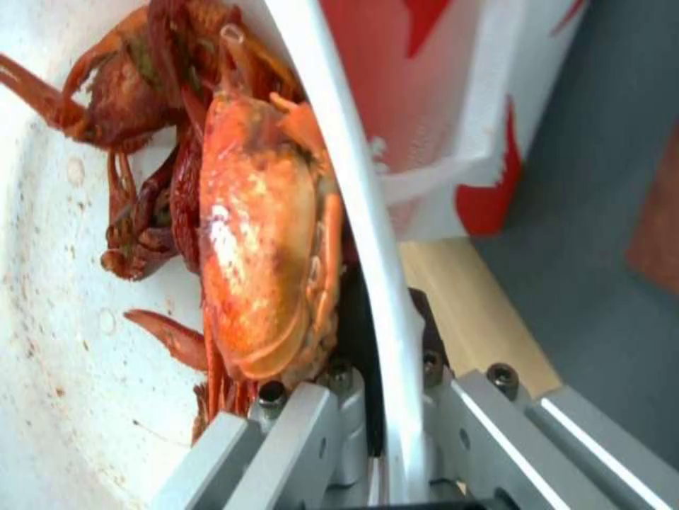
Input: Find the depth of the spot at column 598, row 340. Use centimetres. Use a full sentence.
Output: The spot at column 598, row 340 is at a depth of 34.0 cm.
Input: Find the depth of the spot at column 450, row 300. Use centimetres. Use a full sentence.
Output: The spot at column 450, row 300 is at a depth of 53.2 cm.
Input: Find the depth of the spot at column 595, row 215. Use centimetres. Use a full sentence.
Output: The spot at column 595, row 215 is at a depth of 33.3 cm.
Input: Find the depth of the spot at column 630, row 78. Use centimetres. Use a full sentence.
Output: The spot at column 630, row 78 is at a depth of 29.9 cm.
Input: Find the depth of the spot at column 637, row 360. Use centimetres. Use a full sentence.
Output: The spot at column 637, row 360 is at a depth of 31.1 cm.
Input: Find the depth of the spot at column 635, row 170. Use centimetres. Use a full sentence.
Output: The spot at column 635, row 170 is at a depth of 30.1 cm.
